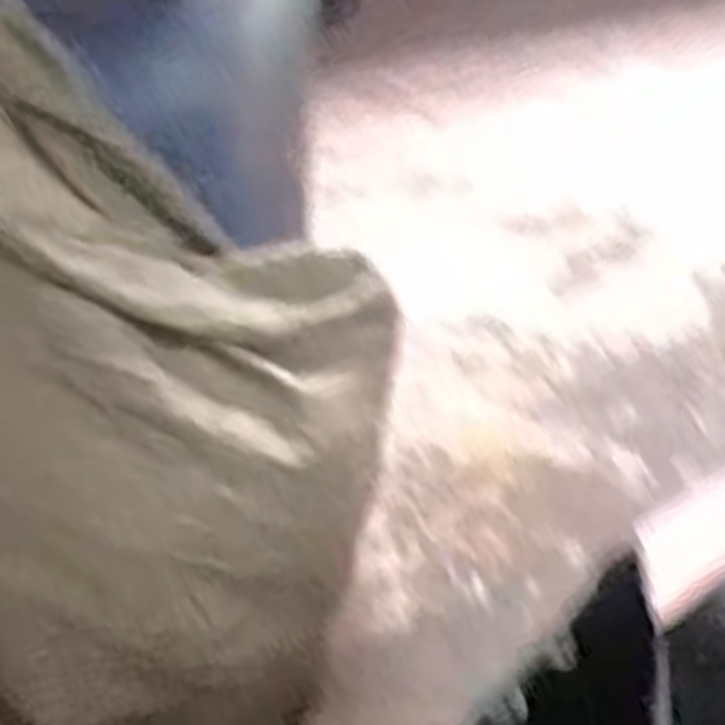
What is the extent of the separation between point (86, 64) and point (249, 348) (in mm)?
435

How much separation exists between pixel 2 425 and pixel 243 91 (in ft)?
1.68

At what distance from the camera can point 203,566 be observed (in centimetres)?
142.3

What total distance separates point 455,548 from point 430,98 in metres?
1.07

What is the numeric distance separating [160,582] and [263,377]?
0.868 feet

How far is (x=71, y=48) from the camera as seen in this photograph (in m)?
1.57

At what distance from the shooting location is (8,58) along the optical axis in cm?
156.4

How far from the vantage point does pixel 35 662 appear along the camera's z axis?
5.021ft

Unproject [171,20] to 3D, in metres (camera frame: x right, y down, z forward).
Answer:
(-0.225, -0.405, 1.513)

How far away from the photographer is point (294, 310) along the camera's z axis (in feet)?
4.71

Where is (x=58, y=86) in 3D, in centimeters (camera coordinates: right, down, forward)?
(-37.6, -34.4, 160.2)

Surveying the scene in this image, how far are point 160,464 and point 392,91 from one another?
4.663 feet

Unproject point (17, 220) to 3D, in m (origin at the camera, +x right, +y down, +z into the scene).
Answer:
(-0.344, -0.142, 1.288)

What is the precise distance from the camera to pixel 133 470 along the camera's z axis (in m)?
1.40

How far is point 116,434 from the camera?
138.2 centimetres

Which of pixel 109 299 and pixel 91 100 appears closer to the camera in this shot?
pixel 109 299

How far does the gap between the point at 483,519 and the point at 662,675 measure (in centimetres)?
135.8

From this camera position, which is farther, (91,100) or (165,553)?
(91,100)

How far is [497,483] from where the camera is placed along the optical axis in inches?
75.27

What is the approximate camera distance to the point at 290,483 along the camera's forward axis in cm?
139.2
